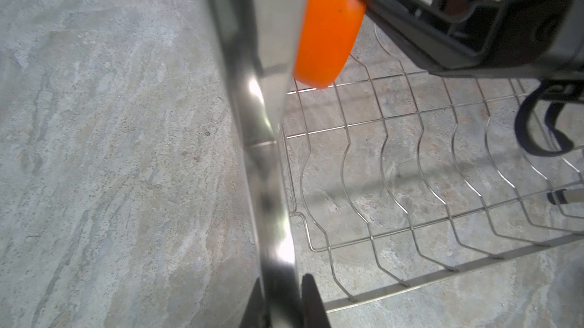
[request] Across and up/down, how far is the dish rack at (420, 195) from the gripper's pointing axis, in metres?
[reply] Shift 0.145 metres to the right and 0.044 metres down.
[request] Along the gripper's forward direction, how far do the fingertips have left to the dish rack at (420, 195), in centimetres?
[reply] Still 12.7 centimetres.
